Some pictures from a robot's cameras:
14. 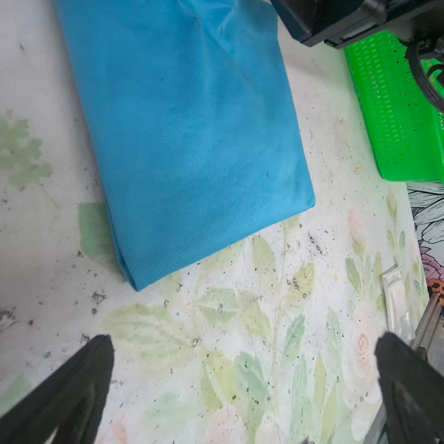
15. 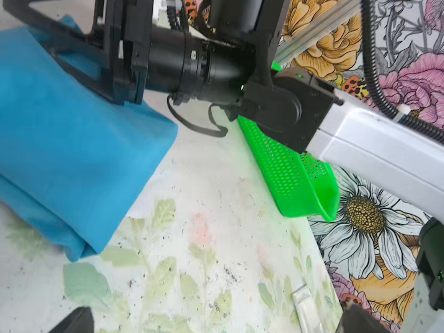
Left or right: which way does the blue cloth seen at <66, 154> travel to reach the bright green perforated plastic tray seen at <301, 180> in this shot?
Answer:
Right.
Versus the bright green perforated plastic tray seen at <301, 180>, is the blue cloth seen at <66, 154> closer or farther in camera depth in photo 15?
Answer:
Closer.
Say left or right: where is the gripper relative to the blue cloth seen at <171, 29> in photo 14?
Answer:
Right.
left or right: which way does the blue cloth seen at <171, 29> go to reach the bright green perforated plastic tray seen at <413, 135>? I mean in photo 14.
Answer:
Right.
